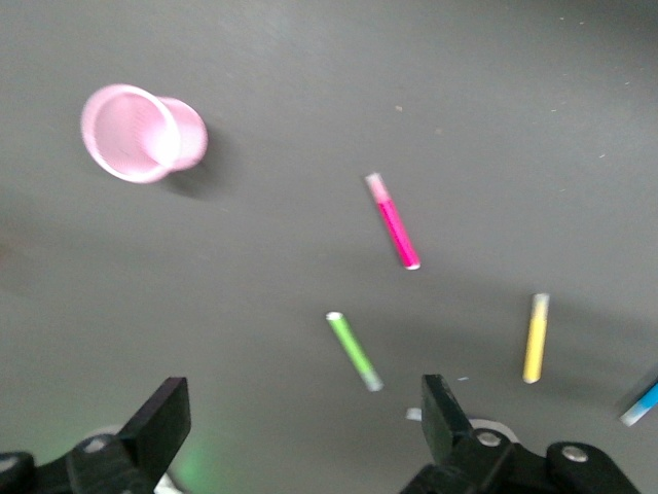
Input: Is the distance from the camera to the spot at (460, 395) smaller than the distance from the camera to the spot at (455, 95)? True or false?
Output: False
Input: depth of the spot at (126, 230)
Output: 51.6 cm
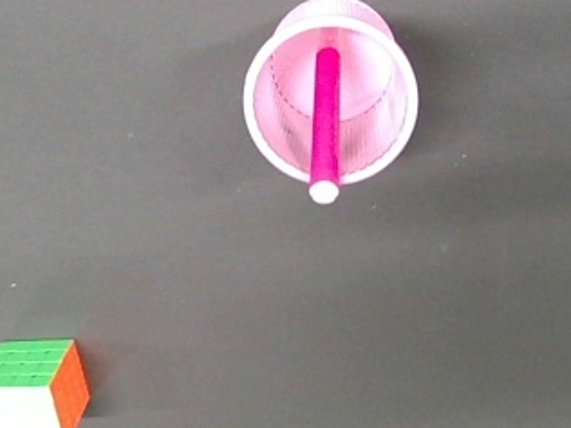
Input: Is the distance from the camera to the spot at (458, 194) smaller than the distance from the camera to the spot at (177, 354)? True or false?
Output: True
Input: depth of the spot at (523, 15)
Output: 43.0 cm
